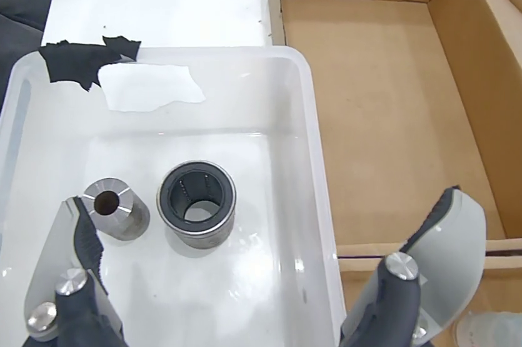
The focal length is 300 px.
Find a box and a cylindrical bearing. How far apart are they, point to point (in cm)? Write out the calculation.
Box: at (452, 70), depth: about 32.4 cm
Cylindrical bearing: at (194, 184), depth: about 22.0 cm
Offset in the image plane: about 29.8 cm
Depth offset = 32.4 - 22.0 = 10.4 cm
Distance = sqrt(offset in the image plane^2 + depth offset^2) = sqrt(29.8^2 + 10.4^2) = 31.6 cm
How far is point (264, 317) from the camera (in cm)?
23.5
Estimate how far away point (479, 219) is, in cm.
8.7
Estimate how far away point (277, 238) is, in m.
0.256
